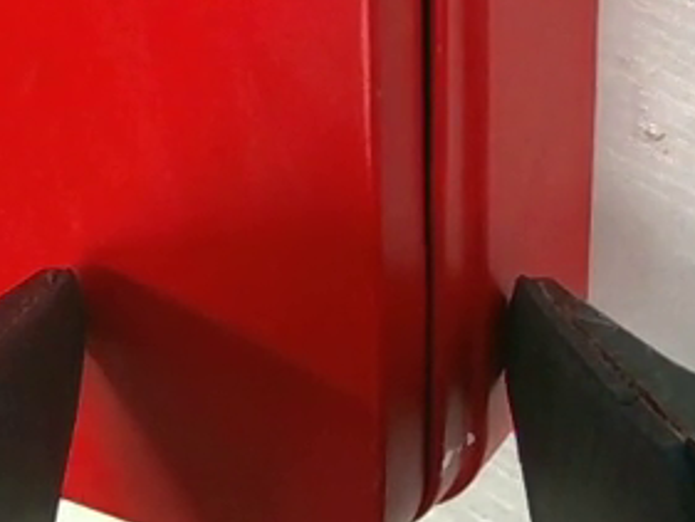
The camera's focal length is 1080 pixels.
Q1. For this photo, is the spot at (x=594, y=53) or the spot at (x=115, y=463) closer to the camera?
(A) the spot at (x=594, y=53) (B) the spot at (x=115, y=463)
A1. B

Q2. The spot at (x=614, y=377) and the spot at (x=77, y=419): which of them is farther from the lens?
(A) the spot at (x=77, y=419) (B) the spot at (x=614, y=377)
A2. A

Q3. Tell me: the spot at (x=21, y=119) or the spot at (x=614, y=169), which is nearer the camera?
(A) the spot at (x=21, y=119) (B) the spot at (x=614, y=169)
A3. A

Q4. What is the direct line distance between the spot at (x=77, y=419) and the spot at (x=13, y=3)?
(A) 10.7 inches (B) 2.3 inches (C) 1.1 inches (D) 5.0 inches
A4. B

Q5. How far is the spot at (x=13, y=3) from where the picture was taken?
(A) 10.0 inches (B) 5.6 inches
A5. B

Q6. How distant is the spot at (x=21, y=119) from the spot at (x=614, y=377)?
(A) 3.4 inches (B) 5.2 inches
A6. A

Q7. What's the straight distance from the spot at (x=115, y=463) over to the spot at (x=614, y=169)?
(A) 2.6 inches (B) 3.8 inches
A7. B

